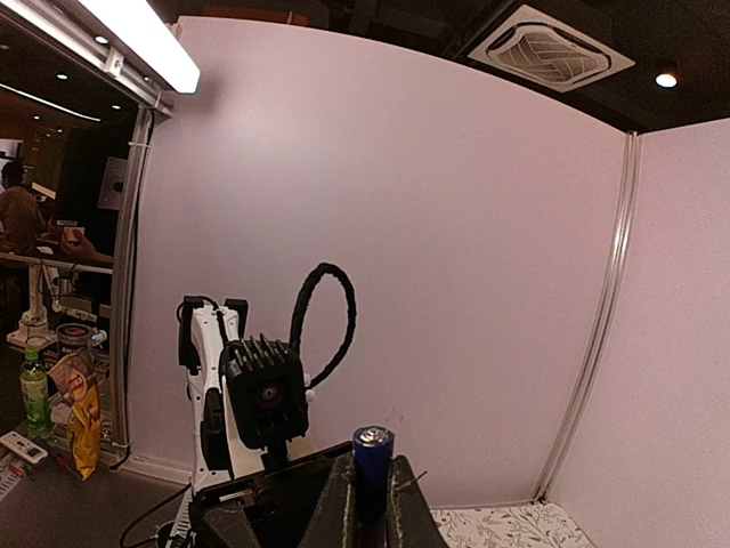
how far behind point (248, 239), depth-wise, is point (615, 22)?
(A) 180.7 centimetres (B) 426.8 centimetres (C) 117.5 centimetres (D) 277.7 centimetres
C
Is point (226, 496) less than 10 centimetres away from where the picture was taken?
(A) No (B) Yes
A
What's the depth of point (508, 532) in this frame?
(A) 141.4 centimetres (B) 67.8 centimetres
B
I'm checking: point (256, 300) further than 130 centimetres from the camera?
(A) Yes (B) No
B
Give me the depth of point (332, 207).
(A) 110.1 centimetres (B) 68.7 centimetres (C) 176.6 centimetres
B
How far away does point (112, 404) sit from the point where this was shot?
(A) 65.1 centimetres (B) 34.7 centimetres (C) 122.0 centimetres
A
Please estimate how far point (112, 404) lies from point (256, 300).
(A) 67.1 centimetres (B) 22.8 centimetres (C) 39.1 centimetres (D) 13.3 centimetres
C
